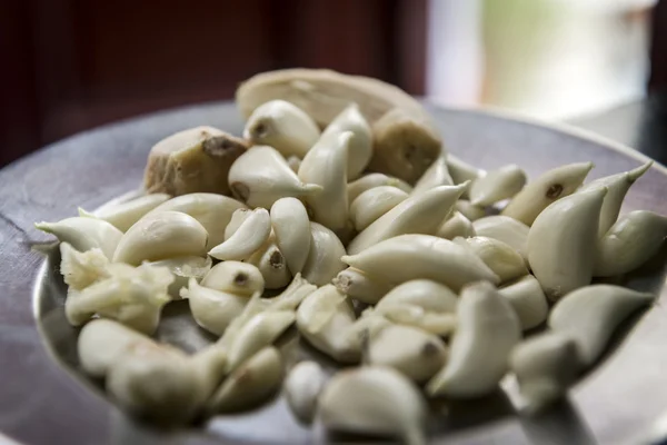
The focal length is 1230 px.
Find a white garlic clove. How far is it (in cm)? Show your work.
Pixel: (478, 344)
Edge pixels: (458, 396), (497, 292)
Apparent size = sqrt((497 - 458)^2 + (396 - 292)^2) = 111 px
Actual size ≈ 2.1 cm
Distance from the camera = focal length * actual size / apparent size = 1230 * 2.1 / 111 = 23.3 cm
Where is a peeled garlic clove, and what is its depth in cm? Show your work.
Pixel: (421, 261)
Edge pixels: (344, 256), (497, 276)
Apparent size = sqrt((497 - 344)^2 + (276 - 256)^2) = 154 px
Actual size ≈ 3.3 cm
Distance from the camera = focal length * actual size / apparent size = 1230 * 3.3 / 154 = 26.4 cm
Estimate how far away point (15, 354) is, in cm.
25.0
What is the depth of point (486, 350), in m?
0.235
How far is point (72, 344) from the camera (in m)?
0.257
